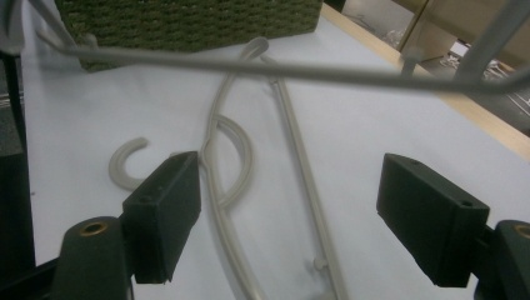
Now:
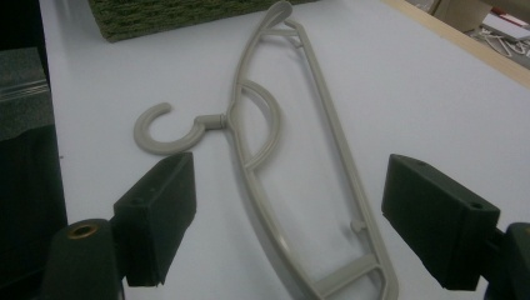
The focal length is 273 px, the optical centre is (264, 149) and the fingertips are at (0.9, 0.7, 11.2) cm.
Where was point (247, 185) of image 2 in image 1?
[218, 223]
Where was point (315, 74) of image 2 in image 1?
[287, 110]
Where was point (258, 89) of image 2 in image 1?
[232, 125]
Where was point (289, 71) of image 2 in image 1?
[263, 107]
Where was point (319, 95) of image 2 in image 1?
[290, 131]
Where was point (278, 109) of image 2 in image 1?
[250, 145]
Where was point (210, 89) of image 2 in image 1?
[186, 124]
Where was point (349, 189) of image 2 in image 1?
[314, 226]
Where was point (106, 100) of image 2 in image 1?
[82, 133]
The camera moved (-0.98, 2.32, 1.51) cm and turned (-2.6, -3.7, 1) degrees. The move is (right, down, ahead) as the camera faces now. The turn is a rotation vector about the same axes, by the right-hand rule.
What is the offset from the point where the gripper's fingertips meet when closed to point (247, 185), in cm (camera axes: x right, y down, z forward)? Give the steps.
In image 1: (218, 223)
Lens distortion: small
Without the rotation = (218, 223) rotated by (2.6, 3.7, -1) degrees = (238, 210)
Disparity in y = 210 - 185 = 25 px
Pixels from centre = 210 - 149 = 61 px
Depth = (focal length * move down - pixels from centre * move ahead) / disparity = (273 * 2.32 - 61 * 1.51) / 25 = (633.36 - 92.11) / 25 = 541.25 / 25 = 21.6 cm
Right of the camera = (x - centre x) * depth / focal length = (247 - 264) * 21.6 / 273 = -1.3 cm
Down from the camera = (y - centre y) * depth / focal length = (185 - 149) * 21.6 / 273 = 2.8 cm
From the fingertips = (right, down, depth) - fingertips = (-1.3, 2.8, 21.6) - (0.9, 0.7, 11.2) = (-2.2, 2.1, 10.4) cm
Between the fingers? no
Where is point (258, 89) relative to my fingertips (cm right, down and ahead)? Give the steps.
In image 1: (232, 125)
Lens distortion: small
Without the rotation = (232, 125) rotated by (2.6, 3.7, -1) degrees = (249, 113)
Disparity in y = 113 - 89 = 24 px
Pixels from centre = 113 - 149 = -36 px
Depth = (focal length * move down - pixels from centre * move ahead) / disparity = (273 * 2.32 - (-36) * 1.51) / 24 = (633.36 - (-54.36)) / 24 = 687.72 / 24 = 28.7 cm
Right of the camera = (x - centre x) * depth / focal length = (258 - 264) * 28.7 / 273 = -0.6 cm
Down from the camera = (y - centre y) * depth / focal length = (89 - 149) * 28.7 / 273 = -6.3 cm
From the fingertips = (right, down, depth) - fingertips = (-0.6, -6.3, 28.7) - (0.9, 0.7, 11.2) = (-1.5, -7.0, 17.5) cm
Between the fingers? no
